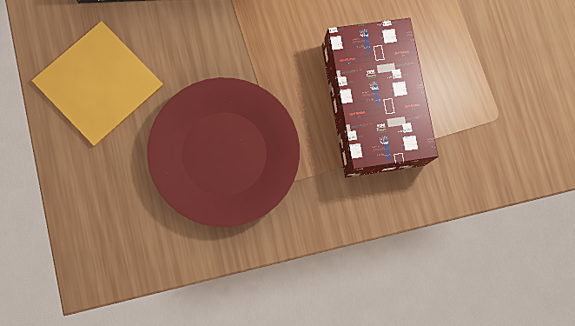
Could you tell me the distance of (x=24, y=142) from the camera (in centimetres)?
166.0

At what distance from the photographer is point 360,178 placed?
0.846 m

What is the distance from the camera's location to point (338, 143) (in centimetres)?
85.0

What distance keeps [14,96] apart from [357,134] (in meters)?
1.151

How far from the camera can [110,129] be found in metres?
0.828

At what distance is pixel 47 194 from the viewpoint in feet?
2.678

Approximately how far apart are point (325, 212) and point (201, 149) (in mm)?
164

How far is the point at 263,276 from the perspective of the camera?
5.400 feet

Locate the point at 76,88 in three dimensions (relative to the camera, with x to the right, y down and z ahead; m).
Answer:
(-0.248, -0.088, 0.834)

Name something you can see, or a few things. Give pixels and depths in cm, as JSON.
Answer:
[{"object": "plate", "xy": [223, 152], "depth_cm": 83.4}, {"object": "tile", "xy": [97, 83], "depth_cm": 83.7}, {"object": "box", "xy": [378, 97], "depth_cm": 80.0}]

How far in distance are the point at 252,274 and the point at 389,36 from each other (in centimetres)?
94.4

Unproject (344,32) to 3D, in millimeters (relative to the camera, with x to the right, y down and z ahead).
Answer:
(65, -149, 811)

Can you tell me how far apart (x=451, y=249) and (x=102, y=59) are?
109.3 centimetres

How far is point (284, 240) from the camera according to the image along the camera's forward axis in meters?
0.827

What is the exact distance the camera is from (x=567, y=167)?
867 millimetres

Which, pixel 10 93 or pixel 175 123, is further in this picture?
pixel 10 93
